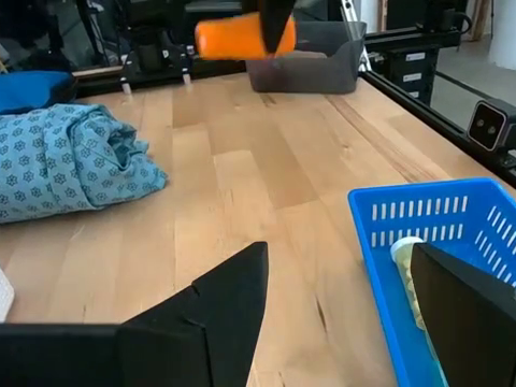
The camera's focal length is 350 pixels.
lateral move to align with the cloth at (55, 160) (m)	left by 0.25
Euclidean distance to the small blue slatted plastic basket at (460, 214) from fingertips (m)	0.22
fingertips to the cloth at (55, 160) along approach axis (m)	0.23
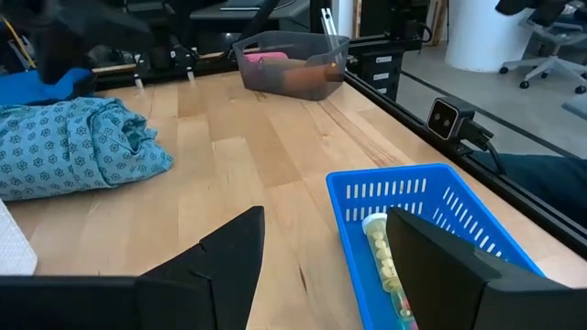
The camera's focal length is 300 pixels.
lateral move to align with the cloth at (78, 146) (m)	left by 0.26
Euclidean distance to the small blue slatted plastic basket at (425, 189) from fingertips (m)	0.22
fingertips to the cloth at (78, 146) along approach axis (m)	0.22
